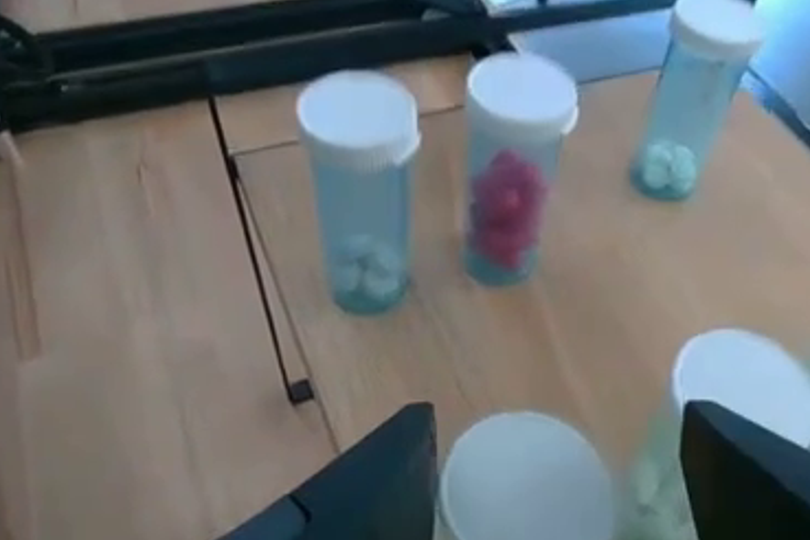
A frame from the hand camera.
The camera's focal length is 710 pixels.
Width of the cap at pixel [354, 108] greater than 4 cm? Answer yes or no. No.
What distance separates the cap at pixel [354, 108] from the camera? 16 cm.
